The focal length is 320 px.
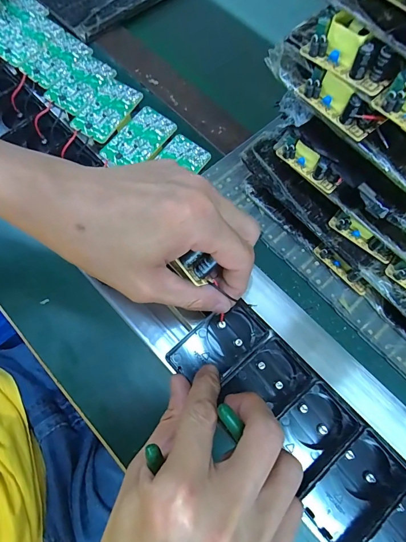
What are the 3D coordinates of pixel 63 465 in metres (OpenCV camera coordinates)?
(-0.158, 0.219, 0.362)

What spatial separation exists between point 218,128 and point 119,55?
19.0 centimetres

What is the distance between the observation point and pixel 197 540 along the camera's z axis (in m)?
0.147

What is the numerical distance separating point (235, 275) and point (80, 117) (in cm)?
20.8

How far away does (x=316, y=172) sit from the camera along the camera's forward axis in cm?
28.0

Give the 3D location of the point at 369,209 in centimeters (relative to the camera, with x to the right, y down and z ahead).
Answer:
(13.3, -4.9, 25.7)

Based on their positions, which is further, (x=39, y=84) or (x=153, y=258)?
(x=39, y=84)

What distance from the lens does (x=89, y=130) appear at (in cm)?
28.4

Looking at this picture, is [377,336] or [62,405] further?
[62,405]

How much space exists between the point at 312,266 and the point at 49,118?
293 mm

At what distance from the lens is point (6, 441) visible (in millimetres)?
346

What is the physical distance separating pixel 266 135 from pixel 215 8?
1.017ft

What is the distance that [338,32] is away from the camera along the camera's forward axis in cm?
21.0

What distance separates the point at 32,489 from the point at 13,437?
5.6cm

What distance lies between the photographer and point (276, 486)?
0.172 m

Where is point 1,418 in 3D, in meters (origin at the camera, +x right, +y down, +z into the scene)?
(-0.226, 0.166, 0.362)

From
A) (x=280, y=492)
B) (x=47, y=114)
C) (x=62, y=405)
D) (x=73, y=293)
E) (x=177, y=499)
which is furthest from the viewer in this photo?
(x=62, y=405)

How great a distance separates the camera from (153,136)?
0.282 meters

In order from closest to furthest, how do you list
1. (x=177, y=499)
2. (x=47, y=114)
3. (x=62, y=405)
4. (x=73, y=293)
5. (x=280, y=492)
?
(x=177, y=499) → (x=280, y=492) → (x=47, y=114) → (x=73, y=293) → (x=62, y=405)

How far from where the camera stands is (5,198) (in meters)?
0.174

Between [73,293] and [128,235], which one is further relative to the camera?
[73,293]

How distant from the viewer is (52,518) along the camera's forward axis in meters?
0.344

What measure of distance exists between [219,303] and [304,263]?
14.5 cm
